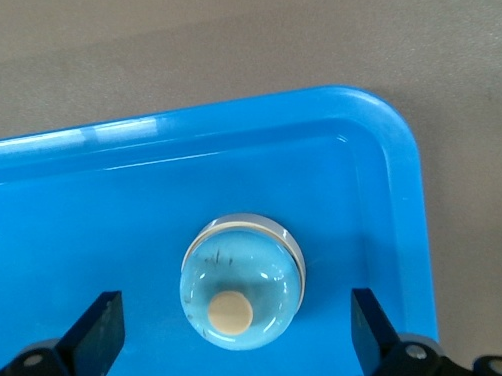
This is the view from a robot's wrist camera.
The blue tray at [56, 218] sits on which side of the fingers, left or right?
left
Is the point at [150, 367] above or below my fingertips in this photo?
below
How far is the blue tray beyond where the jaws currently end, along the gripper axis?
about 59 mm
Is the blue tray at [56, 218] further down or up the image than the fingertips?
up
